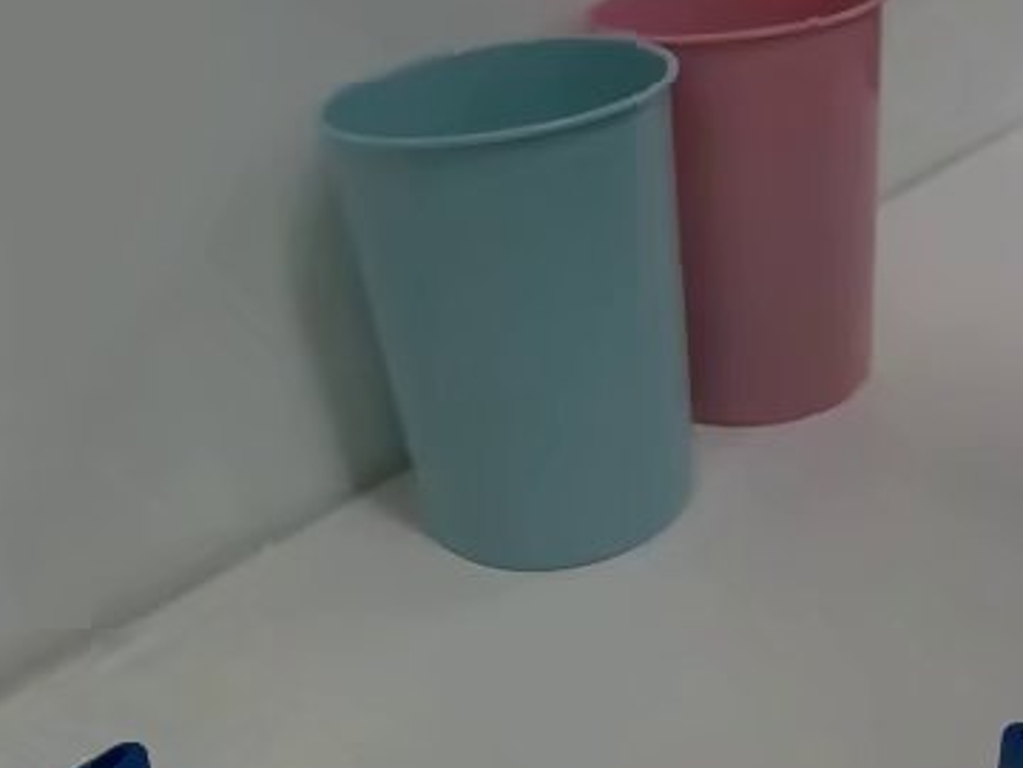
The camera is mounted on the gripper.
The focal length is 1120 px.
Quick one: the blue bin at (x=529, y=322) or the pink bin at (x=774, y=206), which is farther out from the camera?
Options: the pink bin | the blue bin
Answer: the pink bin
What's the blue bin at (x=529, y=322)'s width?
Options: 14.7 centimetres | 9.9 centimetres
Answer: 14.7 centimetres
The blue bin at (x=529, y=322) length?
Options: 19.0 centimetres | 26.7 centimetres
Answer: 26.7 centimetres
